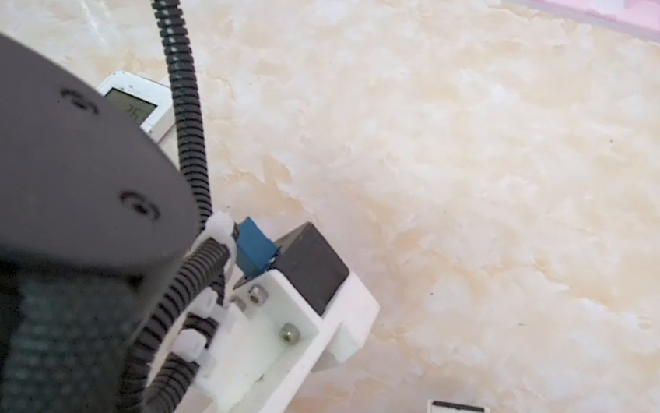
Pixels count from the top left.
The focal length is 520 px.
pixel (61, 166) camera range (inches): 3.1
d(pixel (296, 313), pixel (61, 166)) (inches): 4.5
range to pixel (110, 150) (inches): 3.6
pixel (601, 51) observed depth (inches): 15.7
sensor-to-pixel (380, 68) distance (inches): 15.9
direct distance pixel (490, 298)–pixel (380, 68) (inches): 7.5
